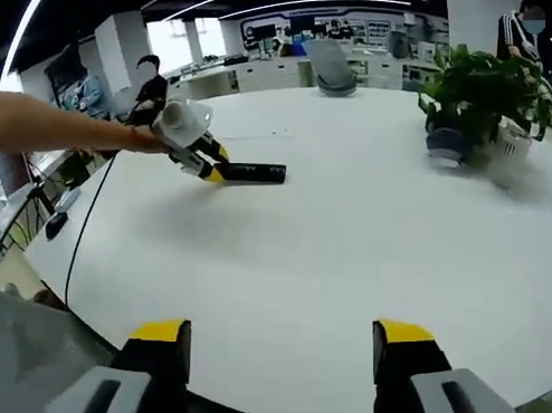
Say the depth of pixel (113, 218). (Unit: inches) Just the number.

17.6

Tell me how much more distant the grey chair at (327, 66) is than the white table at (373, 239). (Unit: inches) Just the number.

42.0

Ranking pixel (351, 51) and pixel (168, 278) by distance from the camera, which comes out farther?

pixel (351, 51)

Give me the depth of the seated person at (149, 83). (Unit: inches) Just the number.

75.4

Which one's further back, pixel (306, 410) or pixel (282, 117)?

pixel (282, 117)

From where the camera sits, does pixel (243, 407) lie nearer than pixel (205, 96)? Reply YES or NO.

YES

